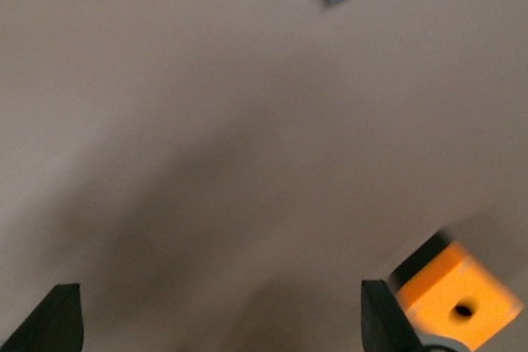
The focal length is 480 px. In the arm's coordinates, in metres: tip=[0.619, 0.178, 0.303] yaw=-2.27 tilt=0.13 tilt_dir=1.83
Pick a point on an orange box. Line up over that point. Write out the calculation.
Orange box: at (453, 299)
Going straight down, the gripper lands at: (262, 109)
Gap right in the image ≈ 0.176 m
Gap up in the image ≈ -0.168 m
Image right, in the arm's axes = (cos(yaw), sin(yaw)) = (cos(-2.27), sin(-2.27)) = (-0.644, -0.765)
Image up, in the arm's axes = (-sin(yaw), cos(yaw)) = (0.765, -0.644)
Move = gap right × image right + gap up × image up = 0.176 × (-0.644, -0.765) + (-0.168) × (0.765, -0.644) = (-0.242, -0.026) m
New position = tip + move = (0.619, 0.178) + (-0.242, -0.026) = (0.377, 0.152) m
Distance to move = √((-0.242)² + (-0.026)²) = 0.243 m
Lined up already (within 0.02 m)? 0.243 ≥ 0.02, so no
